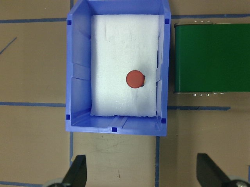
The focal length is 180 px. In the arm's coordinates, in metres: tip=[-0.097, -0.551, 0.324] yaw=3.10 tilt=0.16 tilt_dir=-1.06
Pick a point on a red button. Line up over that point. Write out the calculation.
Red button: at (134, 79)
Where the gripper would land: (141, 121)
Gap right in the image ~ -0.012 m
Gap up in the image ~ 0.093 m
Image right, in the arm's axes = (cos(yaw), sin(yaw)) = (cos(3.10), sin(3.10)) = (-0.999, 0.042)
Image up, in the arm's axes = (-sin(yaw), cos(yaw)) = (-0.042, -0.999)
Move = gap right * image right + gap up * image up = -0.012 * (-0.999, 0.042) + 0.093 * (-0.042, -0.999) = (0.008, -0.093) m
Target = tip + move = (-0.097, -0.551) + (0.008, -0.093) = (-0.089, -0.644) m
Length of the move = sqrt(0.008**2 + (-0.093)**2) = 0.093 m
Lined up already (within 0.02 m)? 0.093 >= 0.02, so no
